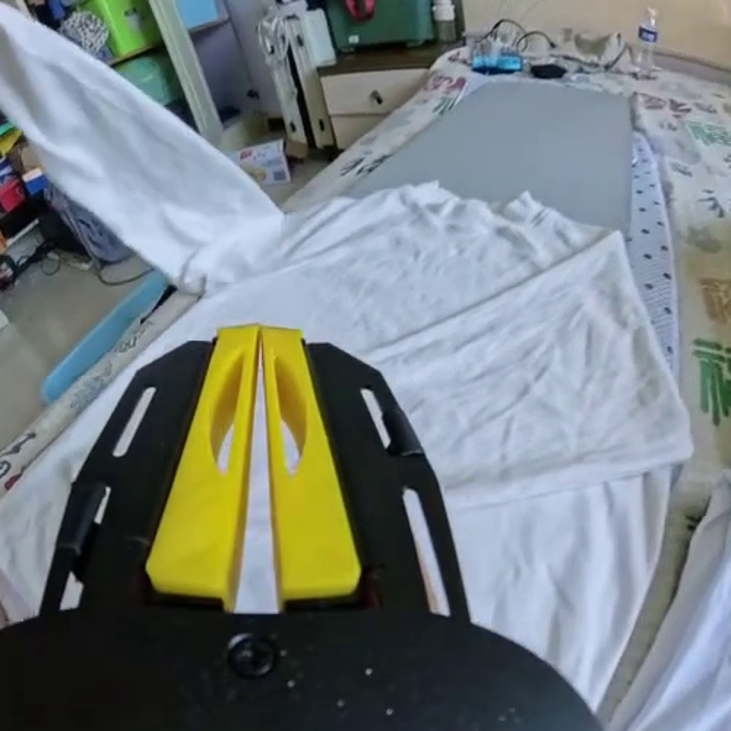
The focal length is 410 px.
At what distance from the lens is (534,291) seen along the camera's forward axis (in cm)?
52.4

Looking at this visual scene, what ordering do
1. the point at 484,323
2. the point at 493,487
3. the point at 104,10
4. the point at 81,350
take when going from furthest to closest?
the point at 104,10 > the point at 81,350 > the point at 484,323 > the point at 493,487

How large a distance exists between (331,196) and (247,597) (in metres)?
0.756

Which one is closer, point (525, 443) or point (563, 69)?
point (525, 443)

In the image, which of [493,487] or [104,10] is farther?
[104,10]

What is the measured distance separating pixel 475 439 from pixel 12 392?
6.212 feet

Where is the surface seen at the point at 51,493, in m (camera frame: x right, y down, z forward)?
(-0.330, 0.146, 0.350)

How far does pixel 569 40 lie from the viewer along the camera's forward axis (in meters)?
1.395

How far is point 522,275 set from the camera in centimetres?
55.7

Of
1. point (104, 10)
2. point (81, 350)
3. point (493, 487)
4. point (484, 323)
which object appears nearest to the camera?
point (493, 487)

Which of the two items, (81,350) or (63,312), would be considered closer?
(81,350)

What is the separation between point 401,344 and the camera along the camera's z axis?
1.578 ft

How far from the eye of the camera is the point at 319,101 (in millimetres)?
1967

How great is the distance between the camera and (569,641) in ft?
0.866

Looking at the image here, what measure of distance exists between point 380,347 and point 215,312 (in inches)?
9.52

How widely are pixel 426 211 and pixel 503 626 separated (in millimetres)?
622

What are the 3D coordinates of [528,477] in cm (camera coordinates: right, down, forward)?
(14.8, 9.8, 35.7)

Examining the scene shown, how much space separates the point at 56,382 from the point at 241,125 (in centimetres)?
253.1

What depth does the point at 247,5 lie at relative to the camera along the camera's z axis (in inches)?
80.90

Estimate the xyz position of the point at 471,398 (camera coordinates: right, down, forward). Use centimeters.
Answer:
(10.8, 3.3, 42.1)

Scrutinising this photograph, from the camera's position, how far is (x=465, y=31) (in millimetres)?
1747

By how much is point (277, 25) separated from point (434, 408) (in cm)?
221.0

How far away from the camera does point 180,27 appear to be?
1.839m
